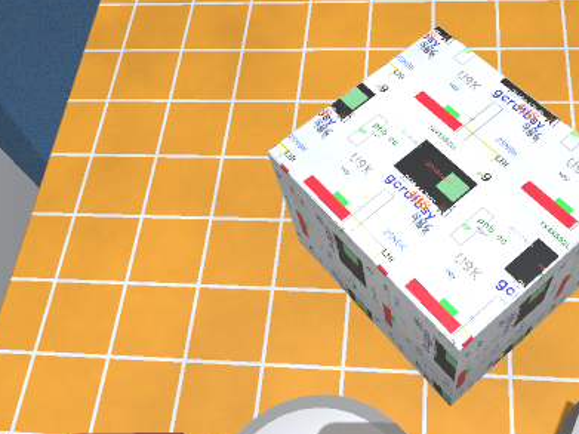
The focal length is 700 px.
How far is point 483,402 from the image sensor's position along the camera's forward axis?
28.9 centimetres

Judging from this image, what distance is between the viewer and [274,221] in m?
0.34

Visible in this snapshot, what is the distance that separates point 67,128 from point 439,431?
250 mm

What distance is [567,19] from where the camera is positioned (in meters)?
0.37

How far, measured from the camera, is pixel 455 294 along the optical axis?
0.748ft

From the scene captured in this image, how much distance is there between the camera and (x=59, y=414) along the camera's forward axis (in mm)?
319

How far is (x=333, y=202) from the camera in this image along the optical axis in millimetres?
251

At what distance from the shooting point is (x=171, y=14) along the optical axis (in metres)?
0.42

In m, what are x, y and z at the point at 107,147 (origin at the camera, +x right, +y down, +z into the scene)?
(-0.096, -0.037, 0.382)

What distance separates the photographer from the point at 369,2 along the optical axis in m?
0.40

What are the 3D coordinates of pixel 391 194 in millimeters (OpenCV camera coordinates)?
(36, -8, 248)
